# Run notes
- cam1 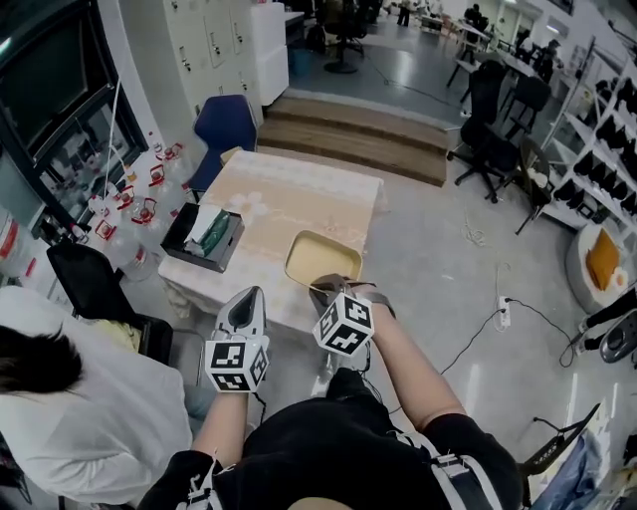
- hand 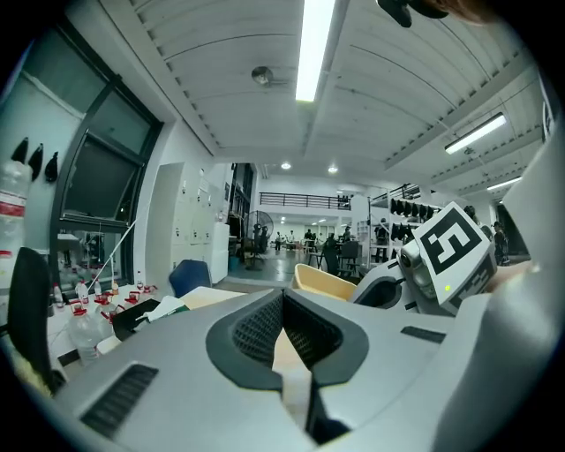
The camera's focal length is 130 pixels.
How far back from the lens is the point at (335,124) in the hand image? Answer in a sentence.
The depth of the point at (335,124) in the hand image is 1.96 m.

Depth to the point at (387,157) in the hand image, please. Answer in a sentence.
The z-distance from the camera to the point at (387,157) in the hand image is 2.57 m.

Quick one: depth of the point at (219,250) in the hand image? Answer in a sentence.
The depth of the point at (219,250) in the hand image is 2.35 m.

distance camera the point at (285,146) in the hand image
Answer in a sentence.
The camera is separated from the point at (285,146) in the hand image by 2.68 m.

